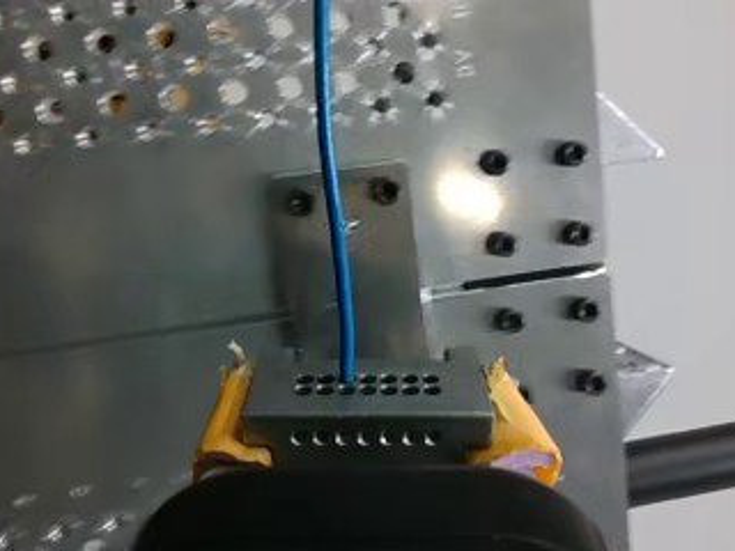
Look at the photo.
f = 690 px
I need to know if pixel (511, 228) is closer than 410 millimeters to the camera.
yes
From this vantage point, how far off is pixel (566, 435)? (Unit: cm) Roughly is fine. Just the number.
28
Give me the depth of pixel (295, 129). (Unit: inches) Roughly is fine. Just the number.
10
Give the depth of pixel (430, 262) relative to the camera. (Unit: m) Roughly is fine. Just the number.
0.26
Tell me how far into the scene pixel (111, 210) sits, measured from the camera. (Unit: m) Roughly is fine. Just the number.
0.24
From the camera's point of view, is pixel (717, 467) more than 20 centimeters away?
yes
